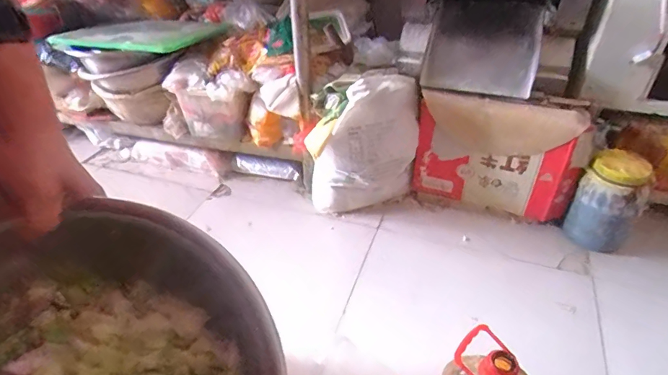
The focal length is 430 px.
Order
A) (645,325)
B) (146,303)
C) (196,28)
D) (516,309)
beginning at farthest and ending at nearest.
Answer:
1. (196,28)
2. (645,325)
3. (516,309)
4. (146,303)

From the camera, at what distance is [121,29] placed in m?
1.587

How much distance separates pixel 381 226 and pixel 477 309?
1.320 feet

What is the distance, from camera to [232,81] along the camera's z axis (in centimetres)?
135.1

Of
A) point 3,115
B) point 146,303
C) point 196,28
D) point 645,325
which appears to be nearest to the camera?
point 3,115

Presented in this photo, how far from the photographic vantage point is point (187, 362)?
15.20 inches

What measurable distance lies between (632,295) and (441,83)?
844 millimetres

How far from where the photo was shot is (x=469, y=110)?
1262mm

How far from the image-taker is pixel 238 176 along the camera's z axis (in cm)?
164.5

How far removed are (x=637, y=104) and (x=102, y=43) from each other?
177.7cm

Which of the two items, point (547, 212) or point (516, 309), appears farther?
point (547, 212)

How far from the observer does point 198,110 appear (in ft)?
4.795

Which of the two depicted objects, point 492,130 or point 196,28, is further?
point 196,28

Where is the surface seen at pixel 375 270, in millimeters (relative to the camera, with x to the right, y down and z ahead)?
(125, 249, 1284)

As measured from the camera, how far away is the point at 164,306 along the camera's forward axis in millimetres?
409

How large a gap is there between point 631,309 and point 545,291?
351 mm

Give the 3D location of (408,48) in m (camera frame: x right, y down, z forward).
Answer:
(0.242, -0.451, 1.382)

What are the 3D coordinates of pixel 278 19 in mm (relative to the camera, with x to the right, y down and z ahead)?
(-200, -609, 1546)

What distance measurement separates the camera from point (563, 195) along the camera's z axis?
1.245 m

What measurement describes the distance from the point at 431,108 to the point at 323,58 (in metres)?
0.394

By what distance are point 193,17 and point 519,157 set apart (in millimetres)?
1362

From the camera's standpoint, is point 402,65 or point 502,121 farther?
point 402,65

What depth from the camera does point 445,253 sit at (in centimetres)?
130.7
